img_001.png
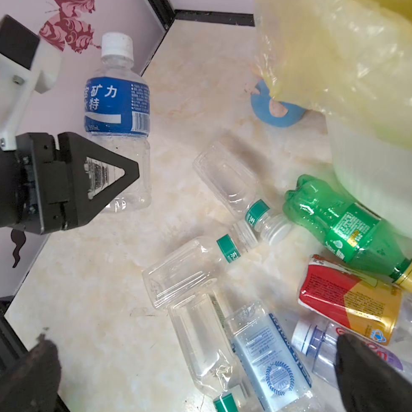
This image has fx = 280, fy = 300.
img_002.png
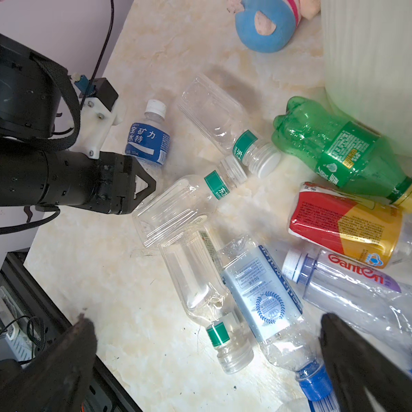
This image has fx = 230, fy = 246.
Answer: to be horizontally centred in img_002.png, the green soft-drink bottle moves left.
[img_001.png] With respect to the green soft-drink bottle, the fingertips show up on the left side of the frame.
